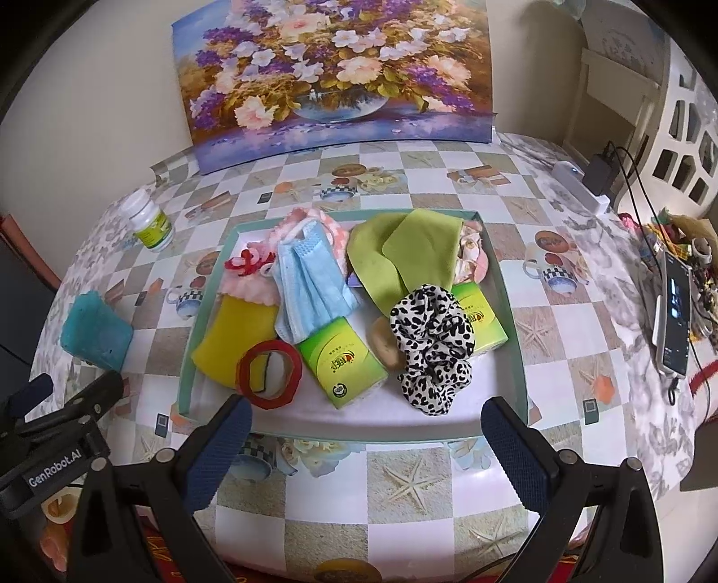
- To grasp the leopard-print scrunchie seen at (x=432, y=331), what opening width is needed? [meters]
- 0.051 meters
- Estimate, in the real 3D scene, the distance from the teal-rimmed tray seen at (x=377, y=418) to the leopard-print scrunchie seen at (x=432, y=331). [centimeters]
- 8.3 centimeters
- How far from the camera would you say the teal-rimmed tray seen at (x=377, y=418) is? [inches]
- 8.3 inches
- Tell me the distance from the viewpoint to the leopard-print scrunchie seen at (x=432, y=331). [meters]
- 0.191 meters
